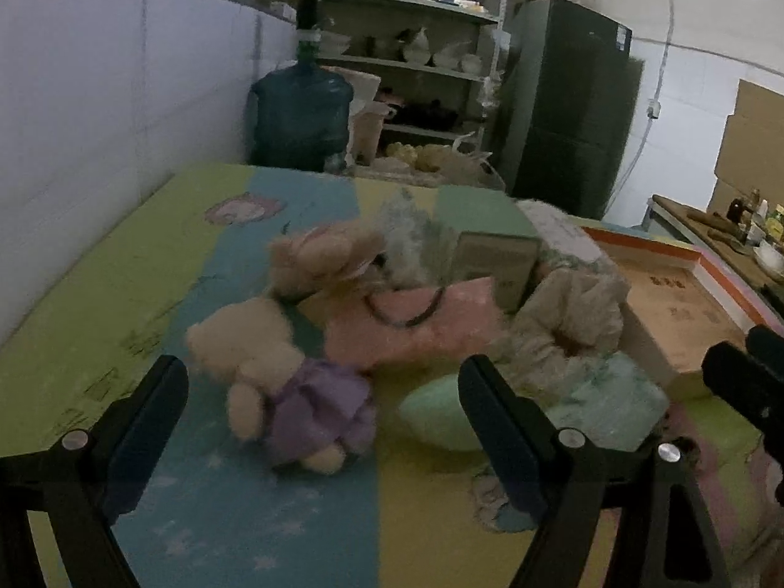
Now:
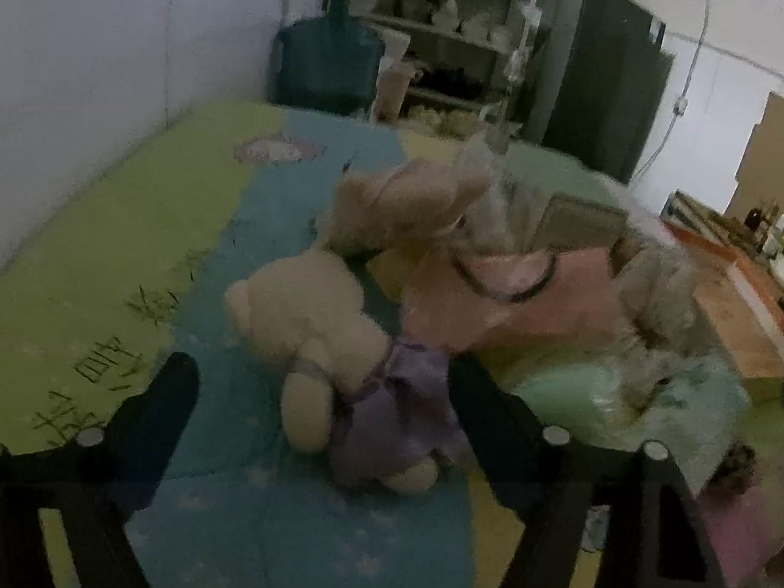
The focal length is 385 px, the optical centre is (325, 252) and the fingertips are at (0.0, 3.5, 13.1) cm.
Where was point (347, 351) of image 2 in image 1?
[271, 368]
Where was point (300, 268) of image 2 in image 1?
[241, 311]
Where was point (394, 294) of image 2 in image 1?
[322, 325]
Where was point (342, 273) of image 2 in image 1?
[273, 313]
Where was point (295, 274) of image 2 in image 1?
[236, 316]
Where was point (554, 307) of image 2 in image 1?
[443, 328]
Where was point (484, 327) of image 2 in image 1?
[386, 347]
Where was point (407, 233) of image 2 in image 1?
[324, 280]
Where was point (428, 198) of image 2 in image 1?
[332, 255]
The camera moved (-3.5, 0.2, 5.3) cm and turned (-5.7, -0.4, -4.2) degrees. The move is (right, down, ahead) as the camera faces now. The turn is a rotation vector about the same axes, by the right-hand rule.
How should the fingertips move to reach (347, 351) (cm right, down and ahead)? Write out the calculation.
Same point in image 1: (271, 368)
Lens distortion: small
Without the rotation = (271, 368) rotated by (5.7, 0.4, 4.2) degrees = (268, 323)
Disparity in x = 268 - 347 = -79 px
Pixels from centre = 268 - 325 = -57 px
Depth = (focal length * move right - pixels from centre * move ahead) / disparity = (385 * (-3.5) - (-57) * 5.3) / (-79) = (-1347.5 - (-302.1)) / (-79) = -1045.4 / (-79) = 13.2 cm
Right of the camera = (x - centre x) * depth / focal length = (347 - 325) * 13.2 / 385 = 0.8 cm
Down from the camera = (y - centre y) * depth / focal length = (351 - 252) * 13.2 / 385 = 3.4 cm
From the fingertips = (right, down, depth) - fingertips = (0.8, 3.4, 13.2) - (0.0, 3.5, 13.1) = (0.8, -0.1, 0.1) cm
Between the fingers? yes
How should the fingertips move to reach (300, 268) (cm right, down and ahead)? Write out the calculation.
Same point in image 1: (241, 311)
Lens distortion: small
Without the rotation = (241, 311) rotated by (5.7, 0.4, 4.2) degrees = (242, 266)
Disparity in x = 242 - 300 = -58 px
Pixels from centre = 242 - 325 = -83 px
Depth = (focal length * move right - pixels from centre * move ahead) / disparity = (385 * (-3.5) - (-83) * 5.3) / (-58) = (-1347.5 - (-439.9)) / (-58) = -907.6 / (-58) = 15.6 cm
Right of the camera = (x - centre x) * depth / focal length = (300 - 325) * 15.6 / 385 = -1.0 cm
Down from the camera = (y - centre y) * depth / focal length = (268 - 252) * 15.6 / 385 = 0.6 cm
From the fingertips = (right, down, depth) - fingertips = (-1.0, 0.6, 15.6) - (0.0, 3.5, 13.1) = (-1.0, -2.9, 2.5) cm
Between the fingers? no
